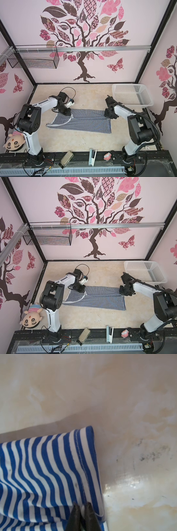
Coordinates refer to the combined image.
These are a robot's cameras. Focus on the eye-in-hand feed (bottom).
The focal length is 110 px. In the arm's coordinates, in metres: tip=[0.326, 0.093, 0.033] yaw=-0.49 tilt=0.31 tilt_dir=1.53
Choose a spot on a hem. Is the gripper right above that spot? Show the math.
Hem: pixel (86, 458)
Going straight down, the gripper lands at: (82, 502)
Gap right in the image ≈ 0.003 m
Gap up in the image ≈ 0.040 m
Image right, in the arm's axes = (cos(yaw), sin(yaw)) = (cos(-0.49), sin(-0.49)) = (0.882, -0.471)
Image up, in the arm's axes = (-sin(yaw), cos(yaw)) = (0.471, 0.882)
Move = gap right · image right + gap up · image up = 0.003 · (0.882, -0.471) + 0.040 · (0.471, 0.882) = (0.021, 0.034) m
Target = tip + move = (0.326, 0.093) + (0.021, 0.034) = (0.347, 0.127) m
Length of the move = √(0.021² + 0.034²) = 0.040 m
Lined up (within 0.02 m)? 0.040 ≥ 0.02, so no
